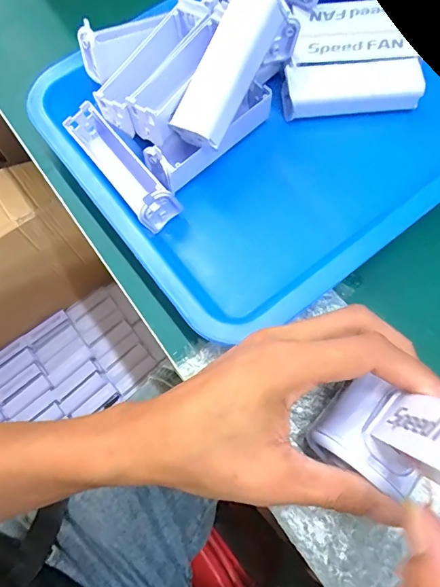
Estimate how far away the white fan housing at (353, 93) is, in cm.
32.7
